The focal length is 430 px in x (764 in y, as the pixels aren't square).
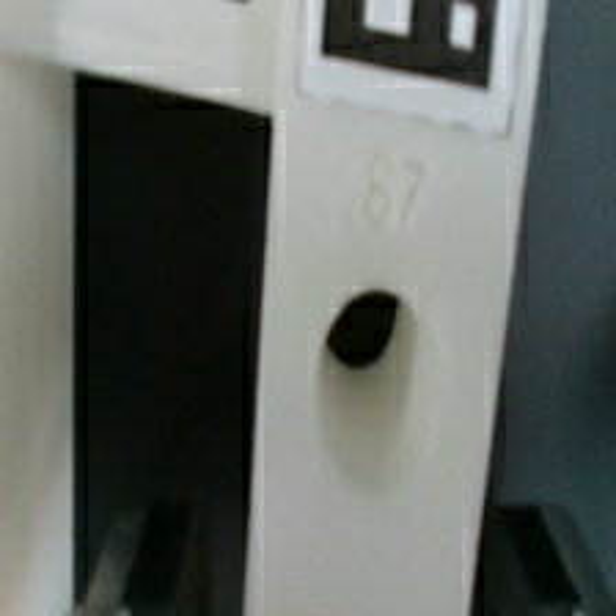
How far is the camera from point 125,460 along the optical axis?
0.298 ft

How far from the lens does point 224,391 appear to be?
0.290ft

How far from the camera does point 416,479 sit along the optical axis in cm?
5.7

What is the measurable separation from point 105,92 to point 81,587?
0.059 m

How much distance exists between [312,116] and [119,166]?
0.048m

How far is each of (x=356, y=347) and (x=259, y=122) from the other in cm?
3.0

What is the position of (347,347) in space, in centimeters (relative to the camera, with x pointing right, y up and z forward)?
(0.7, -0.5, 8.5)

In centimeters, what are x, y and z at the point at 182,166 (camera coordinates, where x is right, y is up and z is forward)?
(-2.5, 1.5, 8.3)

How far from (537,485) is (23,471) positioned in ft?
0.321

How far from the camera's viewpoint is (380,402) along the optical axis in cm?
7.0

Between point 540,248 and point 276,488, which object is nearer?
point 276,488

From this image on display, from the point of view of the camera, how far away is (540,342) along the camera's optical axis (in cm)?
8.6

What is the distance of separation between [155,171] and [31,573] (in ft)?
0.156

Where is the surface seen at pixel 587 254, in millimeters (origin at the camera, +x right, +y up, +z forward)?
(53, 5, 84)

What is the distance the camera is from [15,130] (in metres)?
0.065

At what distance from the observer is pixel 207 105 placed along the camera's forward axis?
3.20 inches

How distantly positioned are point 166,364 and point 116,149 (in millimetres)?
25

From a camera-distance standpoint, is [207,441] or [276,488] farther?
[207,441]

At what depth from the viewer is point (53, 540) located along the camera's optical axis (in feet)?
0.283

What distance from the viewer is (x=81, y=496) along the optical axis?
0.092 m

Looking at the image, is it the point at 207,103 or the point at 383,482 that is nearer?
the point at 383,482
